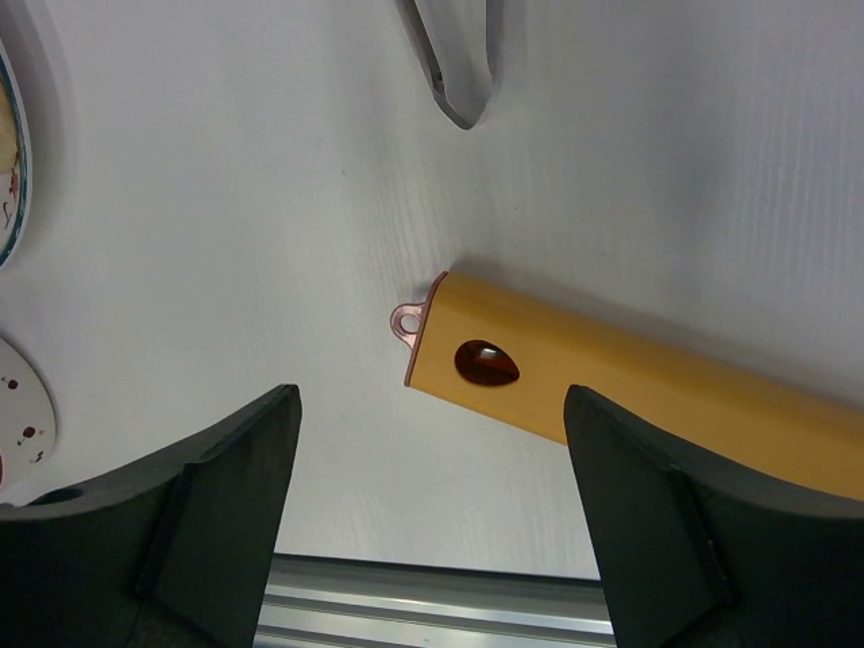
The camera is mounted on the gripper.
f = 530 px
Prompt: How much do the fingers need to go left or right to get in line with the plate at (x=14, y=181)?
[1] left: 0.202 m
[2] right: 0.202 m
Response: 1

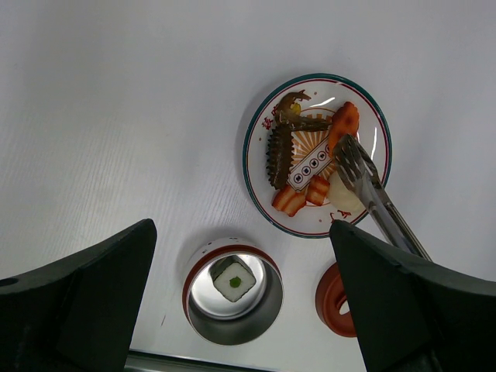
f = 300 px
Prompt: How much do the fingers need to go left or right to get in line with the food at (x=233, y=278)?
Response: left: 0.017 m

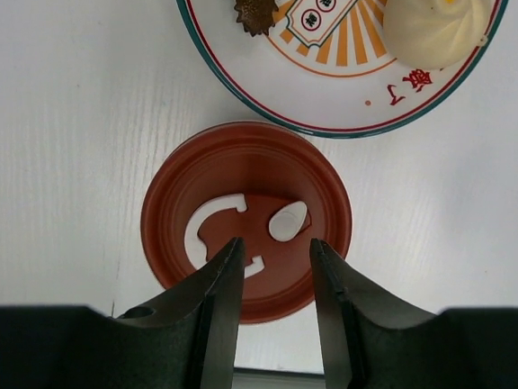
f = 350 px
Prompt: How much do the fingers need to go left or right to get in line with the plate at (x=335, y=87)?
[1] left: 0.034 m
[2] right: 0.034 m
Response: 2

